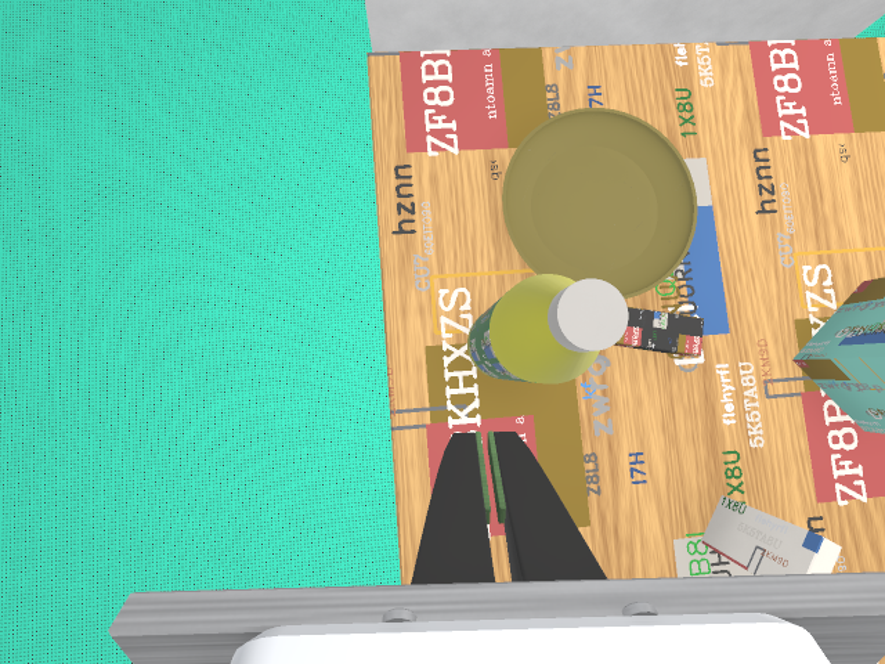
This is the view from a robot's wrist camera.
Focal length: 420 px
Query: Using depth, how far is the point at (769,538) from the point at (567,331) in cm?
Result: roughly 26.9 cm
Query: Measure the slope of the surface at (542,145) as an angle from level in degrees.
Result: roughly 23°
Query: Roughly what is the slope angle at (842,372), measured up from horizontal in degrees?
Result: roughly 90°
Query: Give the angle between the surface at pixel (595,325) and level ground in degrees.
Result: roughly 0°
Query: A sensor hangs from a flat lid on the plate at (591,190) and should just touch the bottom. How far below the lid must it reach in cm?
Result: roughly 1.3 cm
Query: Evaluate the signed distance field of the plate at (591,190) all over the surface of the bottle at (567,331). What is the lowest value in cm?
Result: roughly 3.1 cm
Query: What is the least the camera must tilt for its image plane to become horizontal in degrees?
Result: roughly 6°
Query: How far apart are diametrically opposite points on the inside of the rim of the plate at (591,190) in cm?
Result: roughly 16.5 cm
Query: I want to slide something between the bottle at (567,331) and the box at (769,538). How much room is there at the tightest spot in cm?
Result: roughly 19.7 cm
